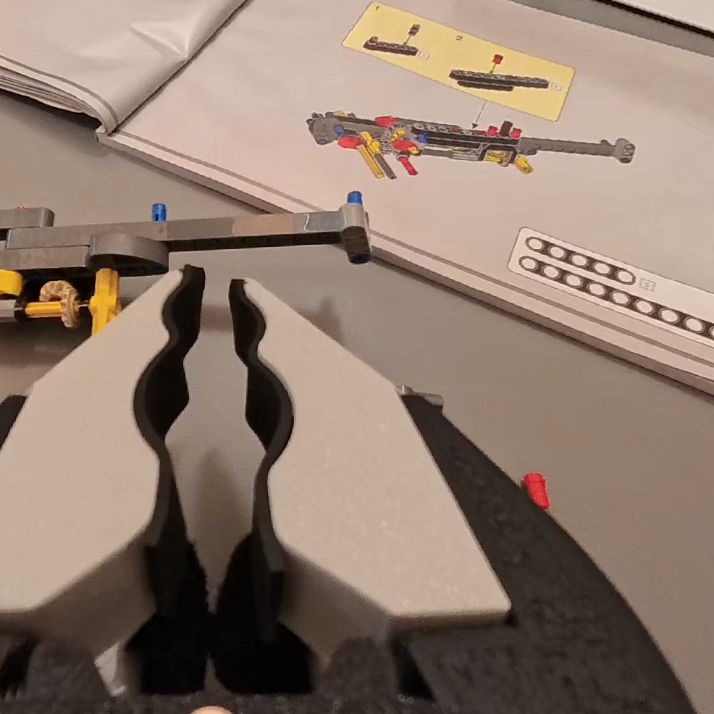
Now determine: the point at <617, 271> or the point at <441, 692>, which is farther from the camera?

The point at <617, 271>.

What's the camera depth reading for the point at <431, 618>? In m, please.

0.068 metres.

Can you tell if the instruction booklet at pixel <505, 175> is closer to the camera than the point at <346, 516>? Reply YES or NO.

NO.

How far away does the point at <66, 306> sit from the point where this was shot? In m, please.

0.163 metres.

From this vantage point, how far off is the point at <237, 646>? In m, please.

0.150 metres.

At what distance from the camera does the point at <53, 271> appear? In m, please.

0.167 metres.

